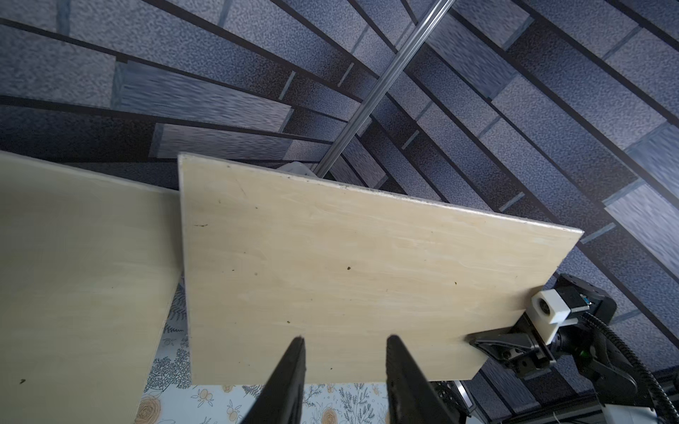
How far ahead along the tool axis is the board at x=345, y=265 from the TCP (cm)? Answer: about 12.7 centimeters
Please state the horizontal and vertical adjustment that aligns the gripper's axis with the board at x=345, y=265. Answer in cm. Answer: right: 0.2 centimeters / down: 6.5 centimeters
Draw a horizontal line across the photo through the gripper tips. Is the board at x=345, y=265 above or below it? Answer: above
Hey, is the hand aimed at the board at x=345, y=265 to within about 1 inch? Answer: no
